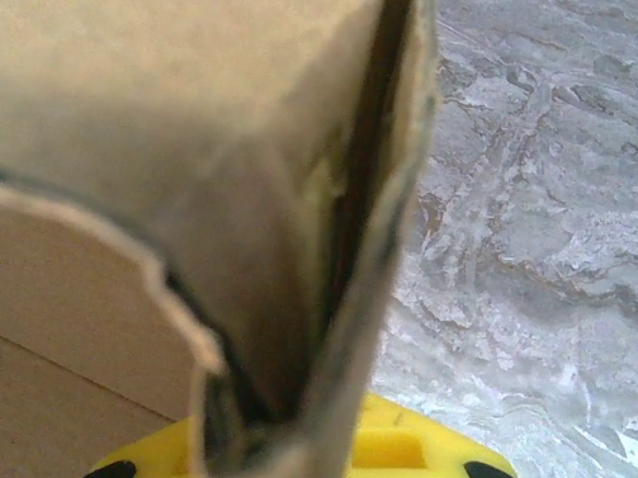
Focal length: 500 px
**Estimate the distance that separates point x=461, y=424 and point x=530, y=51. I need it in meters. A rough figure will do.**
About 0.32 meters

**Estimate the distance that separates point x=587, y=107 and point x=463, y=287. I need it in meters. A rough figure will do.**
About 0.19 meters

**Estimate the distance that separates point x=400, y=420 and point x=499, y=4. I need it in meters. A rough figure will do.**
About 0.47 meters

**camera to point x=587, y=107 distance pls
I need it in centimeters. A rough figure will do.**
About 42 centimeters

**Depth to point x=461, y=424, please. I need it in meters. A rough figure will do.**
About 0.36 meters

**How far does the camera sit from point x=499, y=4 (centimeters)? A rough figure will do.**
About 45 centimeters

